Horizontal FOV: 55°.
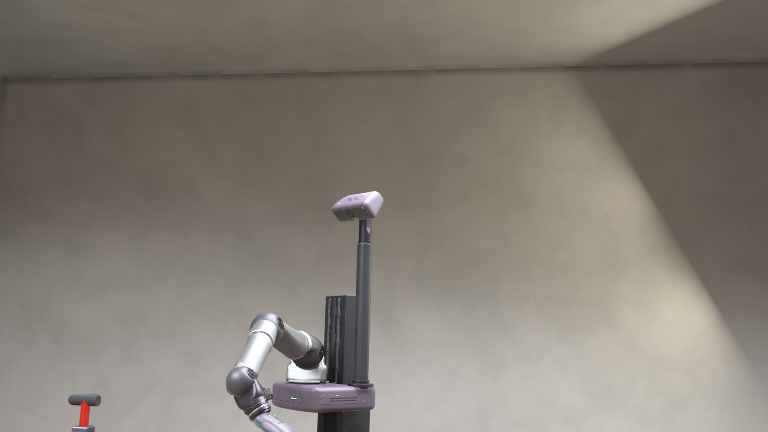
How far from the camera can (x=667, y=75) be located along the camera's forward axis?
3873mm

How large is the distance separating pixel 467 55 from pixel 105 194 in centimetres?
217.2

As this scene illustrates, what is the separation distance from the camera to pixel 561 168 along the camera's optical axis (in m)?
3.87

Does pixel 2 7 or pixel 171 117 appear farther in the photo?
pixel 171 117

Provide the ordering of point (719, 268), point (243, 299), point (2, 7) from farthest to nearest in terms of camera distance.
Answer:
point (243, 299) → point (719, 268) → point (2, 7)

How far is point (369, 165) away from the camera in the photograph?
13.162ft

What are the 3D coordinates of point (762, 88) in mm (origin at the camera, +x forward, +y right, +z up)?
(3795, 1949, 657)

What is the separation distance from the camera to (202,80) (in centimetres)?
423.1

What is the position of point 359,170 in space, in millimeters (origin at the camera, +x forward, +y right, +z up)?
(4015, -133, 248)

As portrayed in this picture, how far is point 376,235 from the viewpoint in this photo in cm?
394.2

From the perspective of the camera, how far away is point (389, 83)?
4.07 metres

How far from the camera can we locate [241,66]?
408.6cm

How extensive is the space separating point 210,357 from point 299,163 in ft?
3.78

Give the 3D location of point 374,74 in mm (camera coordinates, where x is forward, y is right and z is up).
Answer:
(4095, -53, 786)

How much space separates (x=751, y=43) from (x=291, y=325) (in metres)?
2.71

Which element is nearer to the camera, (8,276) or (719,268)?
(719,268)

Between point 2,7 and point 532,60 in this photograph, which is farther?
point 532,60

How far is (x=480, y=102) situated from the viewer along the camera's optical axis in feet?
13.08

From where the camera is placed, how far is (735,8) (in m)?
3.23

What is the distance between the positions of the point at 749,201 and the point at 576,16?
1327 millimetres

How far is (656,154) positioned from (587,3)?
1.00 metres

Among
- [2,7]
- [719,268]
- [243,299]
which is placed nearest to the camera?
[2,7]

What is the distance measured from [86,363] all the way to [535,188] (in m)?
2.61
